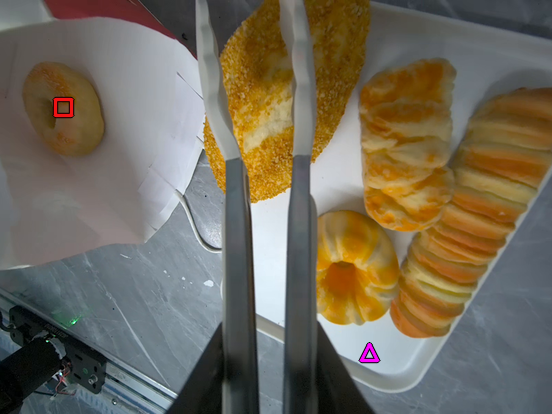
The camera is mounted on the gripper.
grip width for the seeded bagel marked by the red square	8.0 centimetres.
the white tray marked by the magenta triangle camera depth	24.9 centimetres.
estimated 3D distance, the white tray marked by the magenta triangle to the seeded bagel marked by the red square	40.6 centimetres.
